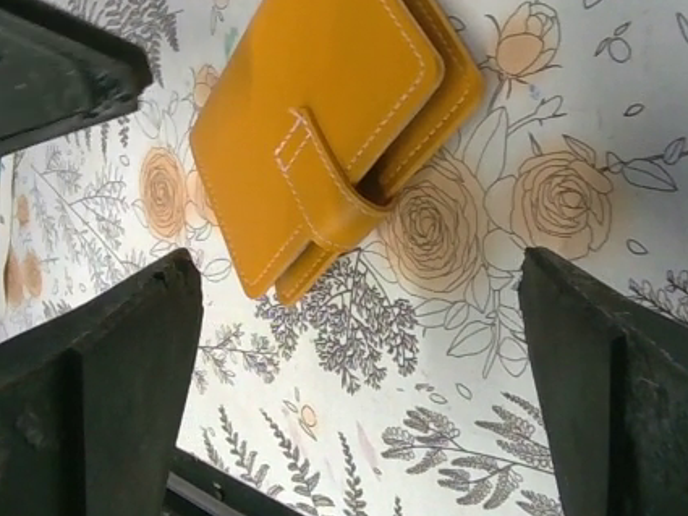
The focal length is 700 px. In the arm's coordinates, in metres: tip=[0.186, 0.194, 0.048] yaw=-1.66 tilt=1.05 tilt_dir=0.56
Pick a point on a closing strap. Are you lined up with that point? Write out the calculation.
Closing strap: at (340, 215)
Where the gripper would land if it went straight down: (487, 236)
Offset right in the picture ≈ -0.031 m
Offset up in the picture ≈ 0.004 m
Picture right, in the arm's axes = (cos(yaw), sin(yaw)) = (cos(-1.66), sin(-1.66)) = (-0.089, -0.996)
Picture up, in the arm's axes = (-sin(yaw), cos(yaw)) = (0.996, -0.089)
Move = offset right × picture right + offset up × picture up = -0.031 × (-0.089, -0.996) + 0.004 × (0.996, -0.089) = (0.007, 0.031) m
Target = tip + move = (0.186, 0.194) + (0.007, 0.031) = (0.193, 0.225) m
Length of the move = √(0.007² + 0.031²) = 0.032 m
Lined up (within 0.02 m)? 0.032 ≥ 0.02, so no
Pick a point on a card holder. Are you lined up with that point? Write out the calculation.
Card holder: at (345, 91)
Where the gripper would land if it went straight down: (487, 236)
Offset right in the picture ≈ -0.032 m
Offset up in the picture ≈ 0.037 m
Picture right, in the arm's axes = (cos(yaw), sin(yaw)) = (cos(-1.66), sin(-1.66)) = (-0.089, -0.996)
Picture up, in the arm's axes = (-sin(yaw), cos(yaw)) = (0.996, -0.089)
Move = offset right × picture right + offset up × picture up = -0.032 × (-0.089, -0.996) + 0.037 × (0.996, -0.089) = (0.040, 0.029) m
Target = tip + move = (0.186, 0.194) + (0.040, 0.029) = (0.226, 0.223) m
Length of the move = √(0.040² + 0.029²) = 0.049 m
Lined up (within 0.02 m)? 0.049 ≥ 0.02, so no
